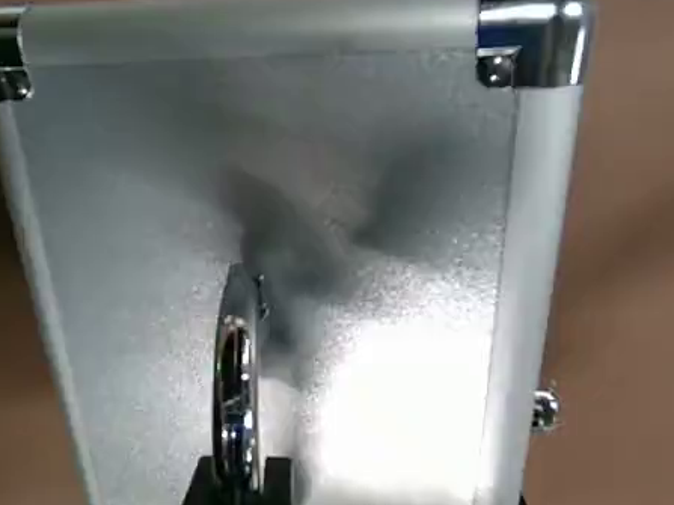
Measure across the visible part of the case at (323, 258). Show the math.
True size ≈ 15.8 cm
Opposite edges: (16, 226), (550, 282)
Size in the image = √((550 − 16)² + (282 − 226)²) = 537 px
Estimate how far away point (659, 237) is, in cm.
38.7
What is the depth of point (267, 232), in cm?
16.6
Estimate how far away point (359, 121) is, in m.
0.148
